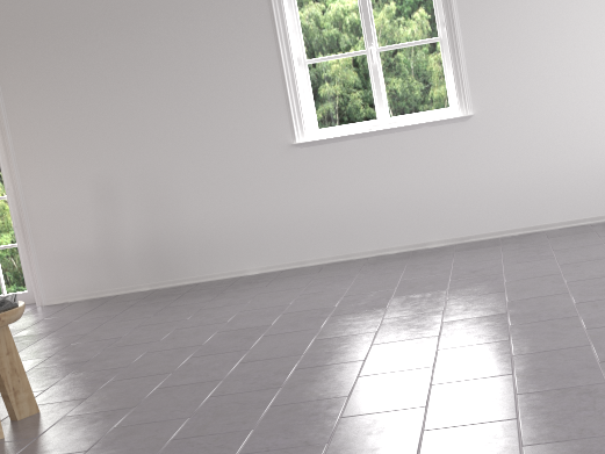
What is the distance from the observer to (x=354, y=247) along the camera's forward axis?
714cm

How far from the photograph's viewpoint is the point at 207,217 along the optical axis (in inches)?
287

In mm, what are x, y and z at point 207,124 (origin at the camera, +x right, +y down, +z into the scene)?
(-653, -706, 7206)

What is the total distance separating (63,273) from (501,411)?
4.88 meters

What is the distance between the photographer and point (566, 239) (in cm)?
637

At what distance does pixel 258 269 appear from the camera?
23.9ft

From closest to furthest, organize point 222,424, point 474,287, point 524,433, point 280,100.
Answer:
point 524,433 < point 222,424 < point 474,287 < point 280,100

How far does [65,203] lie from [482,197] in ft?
9.65

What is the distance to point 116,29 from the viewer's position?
7.23m

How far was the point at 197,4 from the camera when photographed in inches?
280

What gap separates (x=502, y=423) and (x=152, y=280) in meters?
4.60

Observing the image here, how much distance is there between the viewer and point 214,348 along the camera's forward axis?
5.04 m

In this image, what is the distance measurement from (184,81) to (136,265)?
1.34 metres

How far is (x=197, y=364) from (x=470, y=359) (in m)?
1.39

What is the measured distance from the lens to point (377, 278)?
20.4 feet

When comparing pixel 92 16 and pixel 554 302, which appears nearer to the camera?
pixel 554 302

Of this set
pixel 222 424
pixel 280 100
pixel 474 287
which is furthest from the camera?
pixel 280 100

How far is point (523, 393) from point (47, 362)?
2.90m

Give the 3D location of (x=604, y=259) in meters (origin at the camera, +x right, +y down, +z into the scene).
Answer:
(1.64, 0.18, 5.49)

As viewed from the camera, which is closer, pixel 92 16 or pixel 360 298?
pixel 360 298

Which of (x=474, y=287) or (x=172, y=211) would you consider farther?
(x=172, y=211)

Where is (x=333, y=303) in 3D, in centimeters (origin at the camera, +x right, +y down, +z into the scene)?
(17, 42, 565)

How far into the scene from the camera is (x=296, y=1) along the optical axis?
7191mm
